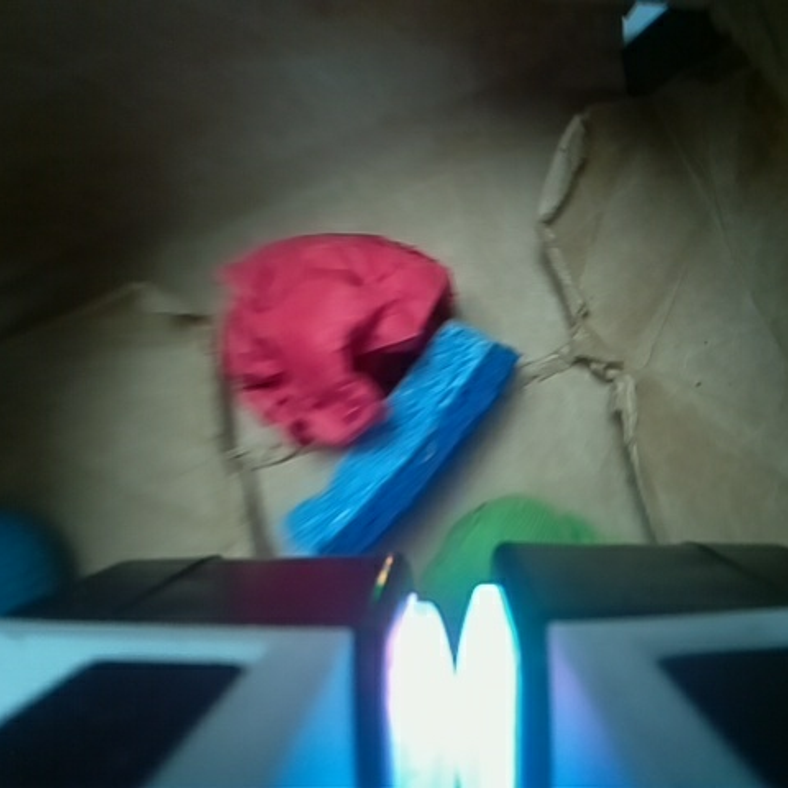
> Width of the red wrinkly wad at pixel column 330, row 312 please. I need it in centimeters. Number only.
4.8
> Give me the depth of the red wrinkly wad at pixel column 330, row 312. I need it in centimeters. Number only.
11.5
